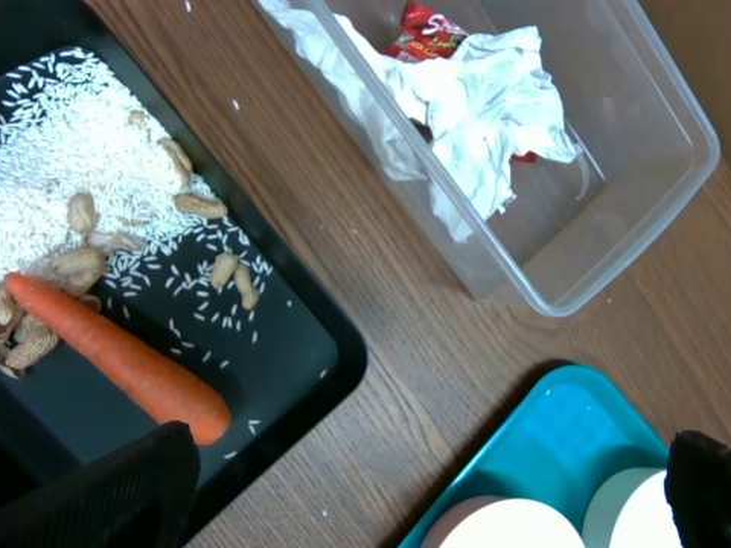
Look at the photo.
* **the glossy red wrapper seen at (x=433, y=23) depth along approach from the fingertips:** 29.0 centimeters
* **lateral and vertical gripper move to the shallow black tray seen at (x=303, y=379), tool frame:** 8.4 centimeters to the left / 12.7 centimeters down
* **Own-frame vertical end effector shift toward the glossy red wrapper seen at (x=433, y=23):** up
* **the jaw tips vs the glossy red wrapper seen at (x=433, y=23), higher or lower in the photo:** lower
